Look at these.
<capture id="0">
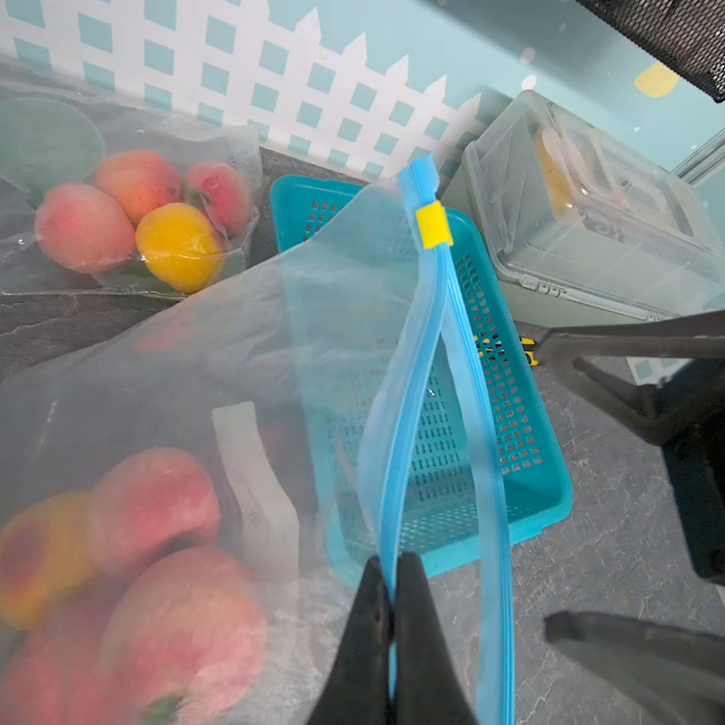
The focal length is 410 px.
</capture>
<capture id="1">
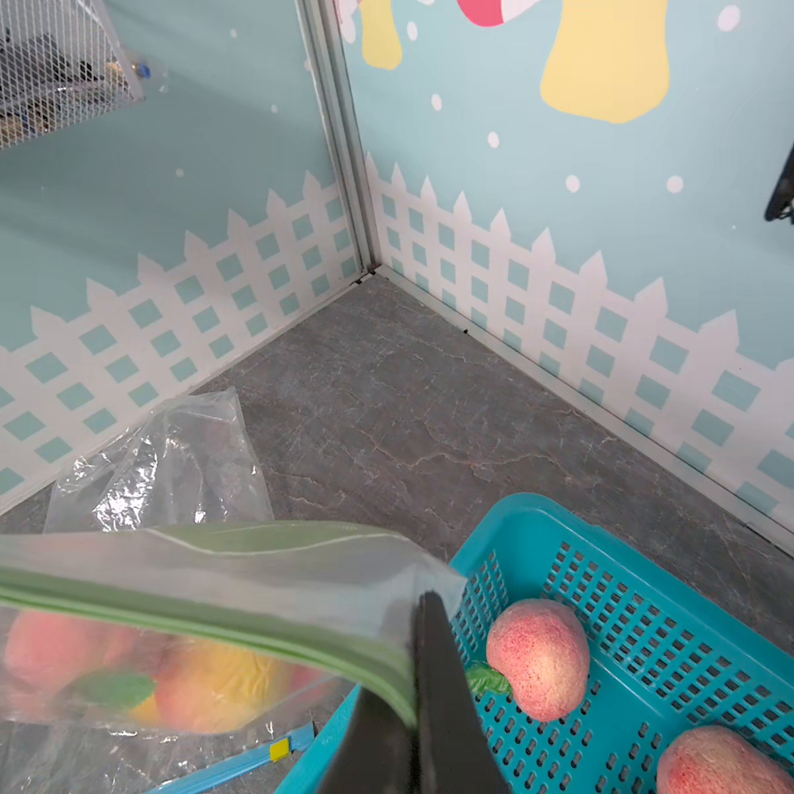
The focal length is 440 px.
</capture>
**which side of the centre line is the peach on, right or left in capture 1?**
Right.

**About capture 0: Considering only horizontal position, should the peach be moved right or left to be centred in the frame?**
Right.

